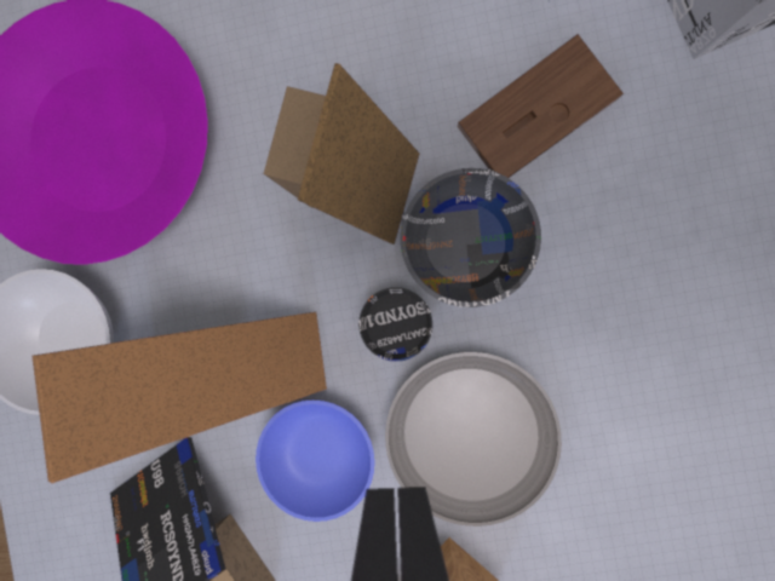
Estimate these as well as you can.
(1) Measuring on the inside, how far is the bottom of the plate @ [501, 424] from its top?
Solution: 11 mm
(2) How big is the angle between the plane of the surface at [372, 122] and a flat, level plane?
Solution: 71 degrees
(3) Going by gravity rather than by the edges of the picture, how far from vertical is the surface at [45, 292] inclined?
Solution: 43 degrees
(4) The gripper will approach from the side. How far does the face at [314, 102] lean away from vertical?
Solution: 90 degrees
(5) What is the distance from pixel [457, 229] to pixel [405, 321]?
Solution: 83 mm
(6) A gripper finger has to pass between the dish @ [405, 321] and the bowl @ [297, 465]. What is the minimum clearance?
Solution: 47 mm
